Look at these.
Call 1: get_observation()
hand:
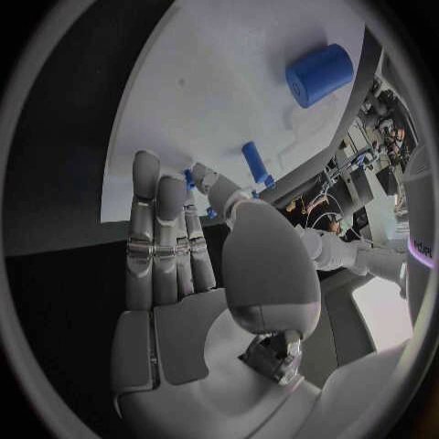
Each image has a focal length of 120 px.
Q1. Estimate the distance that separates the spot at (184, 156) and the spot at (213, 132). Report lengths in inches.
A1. A straight line from the spot at (184, 156) to the spot at (213, 132) would be 1.4 inches long.

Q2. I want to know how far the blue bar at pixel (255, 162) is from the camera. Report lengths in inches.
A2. The camera is separated from the blue bar at pixel (255, 162) by 4.8 inches.

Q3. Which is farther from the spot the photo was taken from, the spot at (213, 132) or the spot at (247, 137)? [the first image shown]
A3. Measured from the camera, the farther of the spot at (213, 132) and the spot at (247, 137) is the spot at (247, 137).

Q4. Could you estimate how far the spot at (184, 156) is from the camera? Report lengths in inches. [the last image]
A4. The depth of the spot at (184, 156) is 4.7 inches.

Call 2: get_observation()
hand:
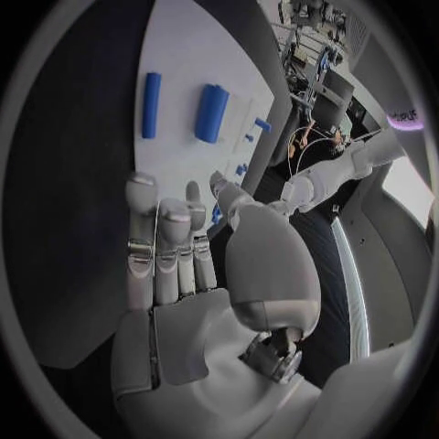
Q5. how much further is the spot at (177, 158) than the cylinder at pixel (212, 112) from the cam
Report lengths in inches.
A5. The distance from the camera to the spot at (177, 158) exceeds that to the cylinder at pixel (212, 112) by 1.3 inches.

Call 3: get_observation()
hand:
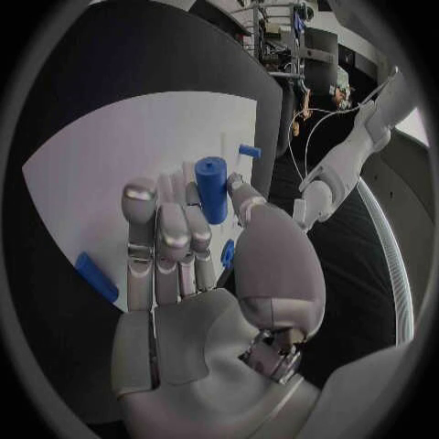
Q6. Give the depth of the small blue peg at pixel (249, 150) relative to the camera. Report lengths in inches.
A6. In camera coordinates, the small blue peg at pixel (249, 150) has a depth of 8.5 inches.

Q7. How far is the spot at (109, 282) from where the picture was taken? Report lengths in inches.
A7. The spot at (109, 282) lies at roughly 3.4 inches from the camera.

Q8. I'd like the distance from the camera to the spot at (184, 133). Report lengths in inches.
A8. Relative to the camera, the spot at (184, 133) sits at a depth of 5.0 inches.

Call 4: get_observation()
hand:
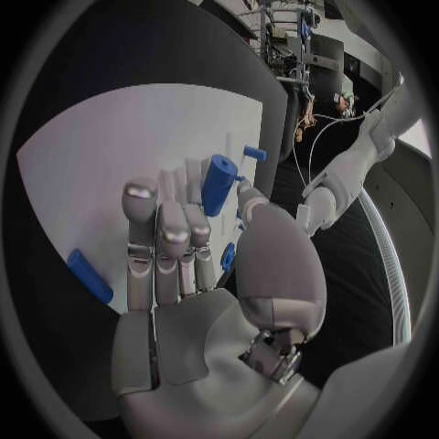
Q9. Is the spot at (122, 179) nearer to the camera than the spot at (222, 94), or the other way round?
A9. The nearer to the camera, of the spot at (222, 94) and the spot at (122, 179), is the spot at (122, 179).

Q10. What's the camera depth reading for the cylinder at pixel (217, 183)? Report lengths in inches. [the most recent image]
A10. The cylinder at pixel (217, 183) appears at a camera distance of 5.4 inches.

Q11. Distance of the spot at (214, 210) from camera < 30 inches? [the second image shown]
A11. yes

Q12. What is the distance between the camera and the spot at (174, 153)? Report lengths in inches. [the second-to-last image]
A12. The image puts the spot at (174, 153) at a depth of 4.9 inches.

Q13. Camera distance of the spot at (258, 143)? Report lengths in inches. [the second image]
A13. The distance from the camera to the spot at (258, 143) is 15.7 inches.

